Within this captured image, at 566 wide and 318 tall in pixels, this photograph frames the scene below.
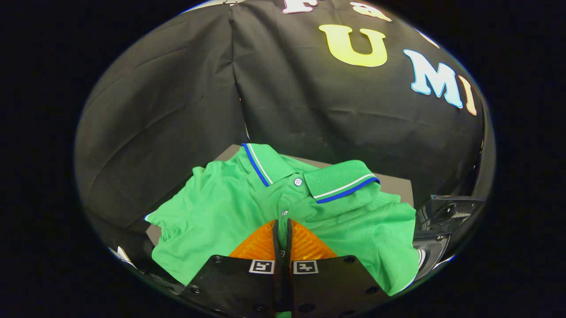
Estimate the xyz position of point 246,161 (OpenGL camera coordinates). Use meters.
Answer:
(-0.063, 0.007, -0.217)

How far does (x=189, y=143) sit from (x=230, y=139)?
0.214 meters

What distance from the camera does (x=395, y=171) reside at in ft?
2.180

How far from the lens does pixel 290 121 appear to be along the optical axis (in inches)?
29.14

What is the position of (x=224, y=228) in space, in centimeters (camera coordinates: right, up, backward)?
(-7.3, -8.4, -14.3)

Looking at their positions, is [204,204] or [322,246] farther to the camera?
[204,204]

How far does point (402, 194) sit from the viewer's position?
170mm

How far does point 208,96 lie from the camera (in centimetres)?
52.8

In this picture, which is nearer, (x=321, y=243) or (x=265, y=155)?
(x=321, y=243)

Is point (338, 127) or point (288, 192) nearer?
point (288, 192)

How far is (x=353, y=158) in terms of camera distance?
0.750 metres

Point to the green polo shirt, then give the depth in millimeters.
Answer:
(230, 212), 158 millimeters

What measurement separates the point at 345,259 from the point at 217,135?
729 millimetres

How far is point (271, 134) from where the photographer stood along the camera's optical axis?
811 mm

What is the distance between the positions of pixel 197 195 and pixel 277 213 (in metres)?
0.126

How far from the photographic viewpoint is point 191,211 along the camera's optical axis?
164 mm

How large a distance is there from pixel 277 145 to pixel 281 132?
101 mm

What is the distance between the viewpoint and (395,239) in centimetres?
10.4
